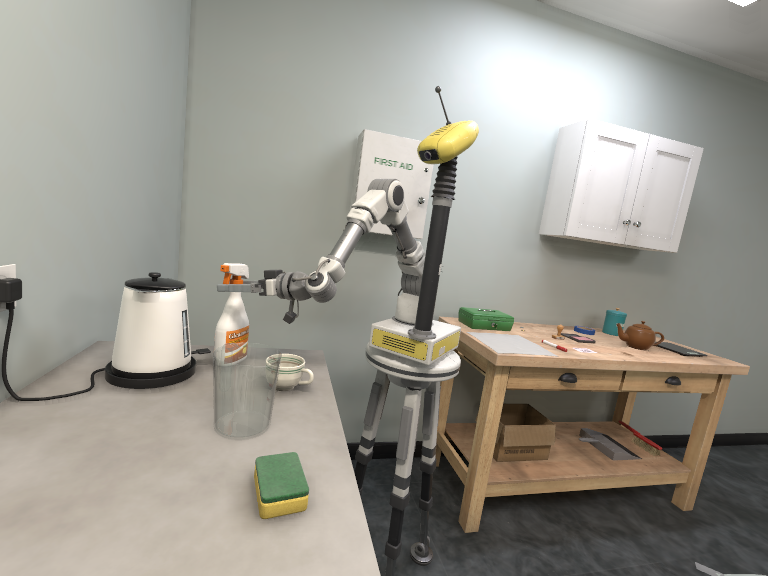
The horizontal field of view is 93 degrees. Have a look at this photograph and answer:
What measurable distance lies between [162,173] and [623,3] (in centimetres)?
232.5

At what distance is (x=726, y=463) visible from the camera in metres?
2.632

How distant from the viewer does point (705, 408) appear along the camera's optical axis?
1.979 meters

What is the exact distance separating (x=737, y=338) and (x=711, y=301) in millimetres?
447

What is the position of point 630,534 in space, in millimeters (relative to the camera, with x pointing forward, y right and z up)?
(1809, 1226, -1226)

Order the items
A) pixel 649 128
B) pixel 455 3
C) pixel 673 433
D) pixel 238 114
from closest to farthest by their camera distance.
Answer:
pixel 238 114 < pixel 455 3 < pixel 649 128 < pixel 673 433

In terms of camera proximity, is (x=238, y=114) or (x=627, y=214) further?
(x=627, y=214)

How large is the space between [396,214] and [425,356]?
0.430 metres

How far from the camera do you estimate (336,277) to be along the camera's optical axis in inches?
35.09

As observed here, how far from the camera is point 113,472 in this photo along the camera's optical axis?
0.535m

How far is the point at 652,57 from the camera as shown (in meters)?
2.127

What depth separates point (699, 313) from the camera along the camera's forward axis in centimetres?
259.1

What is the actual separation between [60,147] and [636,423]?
3.378 meters

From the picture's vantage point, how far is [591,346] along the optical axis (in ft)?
6.079

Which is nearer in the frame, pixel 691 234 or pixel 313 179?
pixel 313 179

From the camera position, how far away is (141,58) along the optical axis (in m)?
1.117

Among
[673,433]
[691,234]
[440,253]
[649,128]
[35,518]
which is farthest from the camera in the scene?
[673,433]

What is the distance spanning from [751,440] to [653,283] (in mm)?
1832

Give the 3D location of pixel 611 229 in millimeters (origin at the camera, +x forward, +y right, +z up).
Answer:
(2005, 1254, 322)

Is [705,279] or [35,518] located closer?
[35,518]

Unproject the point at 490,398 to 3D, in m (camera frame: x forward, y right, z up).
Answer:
(1.577, 0.462, -0.479)

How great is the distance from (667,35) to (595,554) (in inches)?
107.36

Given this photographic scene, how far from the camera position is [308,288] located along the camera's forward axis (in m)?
0.850
